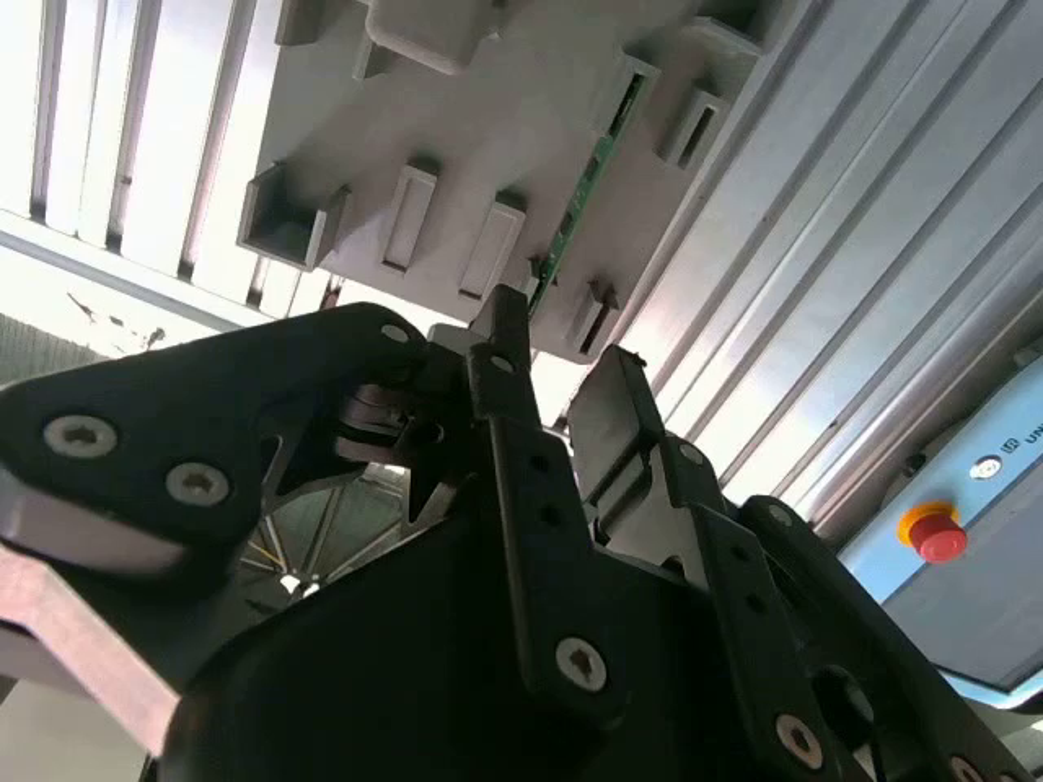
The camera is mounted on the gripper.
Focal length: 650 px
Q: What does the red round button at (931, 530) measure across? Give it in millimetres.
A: 30
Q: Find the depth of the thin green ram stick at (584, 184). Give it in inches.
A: 12.6
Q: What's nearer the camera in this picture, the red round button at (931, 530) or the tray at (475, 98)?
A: tray
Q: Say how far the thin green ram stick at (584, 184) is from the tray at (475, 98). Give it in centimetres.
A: 6.6
